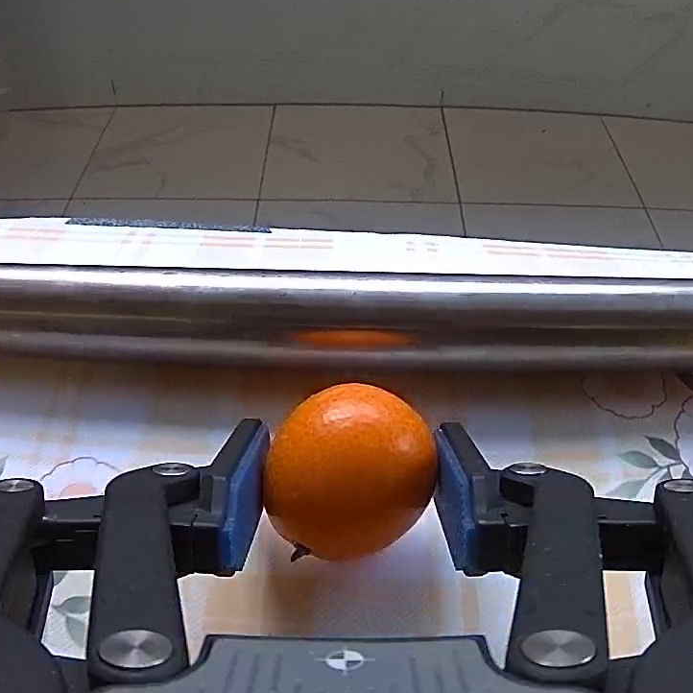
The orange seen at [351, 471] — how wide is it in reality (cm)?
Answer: 3.5 cm
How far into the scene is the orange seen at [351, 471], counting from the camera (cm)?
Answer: 12.2 cm
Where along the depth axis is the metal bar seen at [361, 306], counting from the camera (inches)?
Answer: 7.6 in
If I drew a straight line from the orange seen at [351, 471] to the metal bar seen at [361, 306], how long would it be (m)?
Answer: 0.074 m
